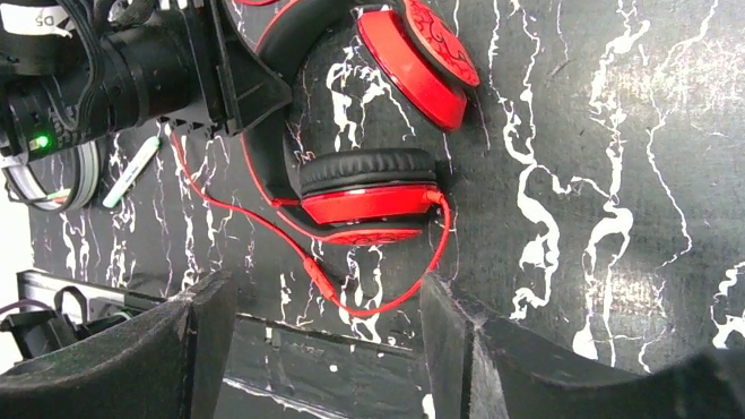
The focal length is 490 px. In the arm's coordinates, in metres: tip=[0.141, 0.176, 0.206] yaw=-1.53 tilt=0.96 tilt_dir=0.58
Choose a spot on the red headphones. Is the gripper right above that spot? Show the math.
Red headphones: pixel (369, 193)
Going straight down, the gripper lands at: (522, 227)
Offset right in the image ≈ -0.068 m
Offset up in the image ≈ 0.023 m
Image right, in the arm's axes = (cos(yaw), sin(yaw)) = (cos(-1.53), sin(-1.53)) = (0.041, -0.999)
Image up, in the arm's axes = (-sin(yaw), cos(yaw)) = (0.999, 0.041)
Move = offset right × image right + offset up × image up = -0.068 × (0.041, -0.999) + 0.023 × (0.999, 0.041) = (0.020, 0.069) m
Target = tip + move = (0.141, 0.176) + (0.020, 0.069) = (0.161, 0.245) m
Length of the move = √(0.020² + 0.069²) = 0.072 m
Lined up (within 0.02 m)? 0.072 ≥ 0.02, so no
